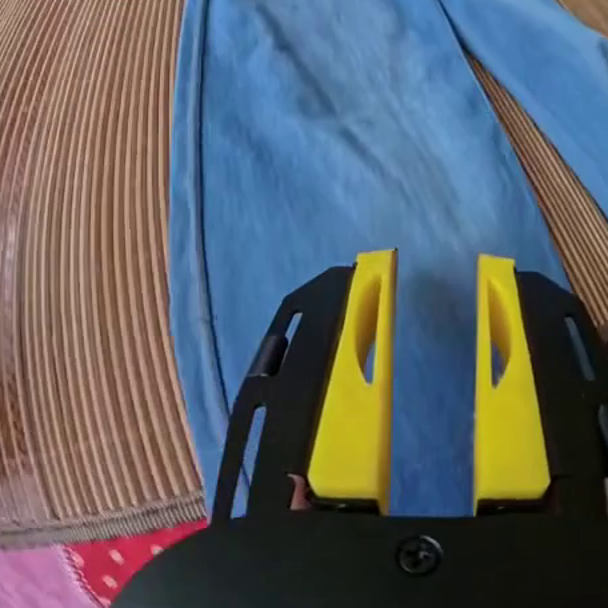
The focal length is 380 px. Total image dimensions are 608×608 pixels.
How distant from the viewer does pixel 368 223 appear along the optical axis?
23.2cm

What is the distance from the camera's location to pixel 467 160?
254 millimetres

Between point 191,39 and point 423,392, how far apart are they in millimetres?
343

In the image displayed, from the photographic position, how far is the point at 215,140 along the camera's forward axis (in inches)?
10.04

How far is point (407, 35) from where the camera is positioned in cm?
30.0

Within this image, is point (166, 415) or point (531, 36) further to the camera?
point (531, 36)

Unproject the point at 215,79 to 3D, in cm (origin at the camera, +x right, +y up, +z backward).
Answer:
(-8.2, 17.3, -27.4)

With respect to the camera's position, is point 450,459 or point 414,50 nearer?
point 450,459

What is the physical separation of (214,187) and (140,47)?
19.3 centimetres

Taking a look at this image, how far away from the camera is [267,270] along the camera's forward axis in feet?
0.744

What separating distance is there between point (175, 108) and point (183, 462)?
24.0cm

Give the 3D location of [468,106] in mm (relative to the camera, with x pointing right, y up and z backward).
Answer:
(133, 172, -272)

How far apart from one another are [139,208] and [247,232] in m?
0.082

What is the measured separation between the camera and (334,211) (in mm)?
235

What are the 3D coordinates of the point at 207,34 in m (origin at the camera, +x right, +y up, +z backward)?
(-0.106, 0.235, -0.294)

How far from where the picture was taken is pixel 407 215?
23.7 cm

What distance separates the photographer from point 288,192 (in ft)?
0.791

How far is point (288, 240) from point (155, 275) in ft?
0.286

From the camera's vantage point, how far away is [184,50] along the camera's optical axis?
0.286 metres

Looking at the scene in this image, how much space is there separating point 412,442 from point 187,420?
0.126 meters
